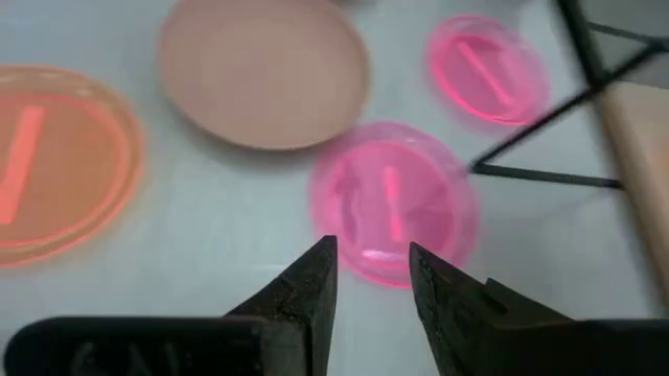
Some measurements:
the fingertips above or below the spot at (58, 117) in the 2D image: below
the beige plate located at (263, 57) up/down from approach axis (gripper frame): up 6.1 centimeters
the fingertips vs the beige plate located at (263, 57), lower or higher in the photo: lower
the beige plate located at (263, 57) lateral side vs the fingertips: left
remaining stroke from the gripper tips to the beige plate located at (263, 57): 26.7 centimeters
